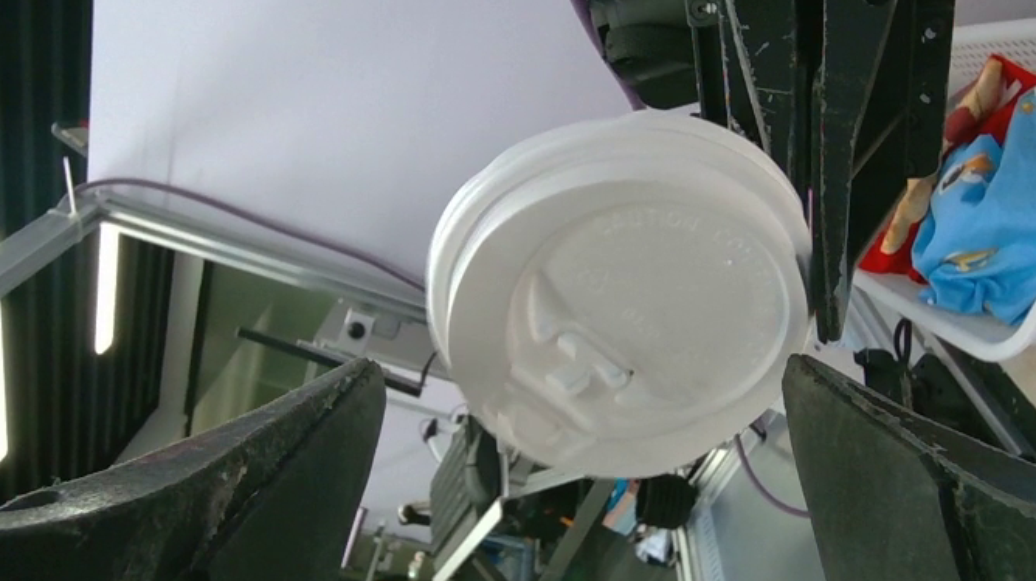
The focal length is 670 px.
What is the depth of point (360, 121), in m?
0.77
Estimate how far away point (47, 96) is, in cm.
244.2
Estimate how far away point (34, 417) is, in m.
3.20
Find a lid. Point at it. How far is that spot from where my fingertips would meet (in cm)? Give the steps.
Where the fingertips would meet: pixel (584, 363), depth: about 14.9 cm
Lid: pixel (618, 257), depth: about 13.1 cm
Ahead = object depth - fingertip depth = 13.1 - 14.9 = -1.8 cm
Right of the fingertips: about 0.7 cm
Down from the fingertips: about -2.3 cm
Total distance = sqrt(ahead^2 + right^2 + down^2) = sqrt((-1.8)^2 + 0.7^2 + (-2.3)^2) = 3.0 cm
